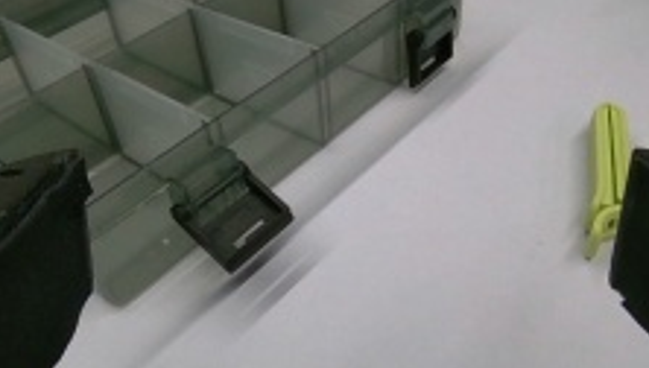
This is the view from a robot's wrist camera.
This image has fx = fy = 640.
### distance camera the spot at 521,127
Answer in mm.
It's roughly 238 mm from the lens.

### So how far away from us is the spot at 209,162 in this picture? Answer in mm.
184 mm or so.

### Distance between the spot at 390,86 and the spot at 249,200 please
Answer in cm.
About 9.4 cm.

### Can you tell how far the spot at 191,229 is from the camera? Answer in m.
Roughly 0.177 m from the viewpoint.

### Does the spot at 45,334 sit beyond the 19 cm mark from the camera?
No.

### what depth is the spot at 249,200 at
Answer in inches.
Somewhere near 7.5 in.

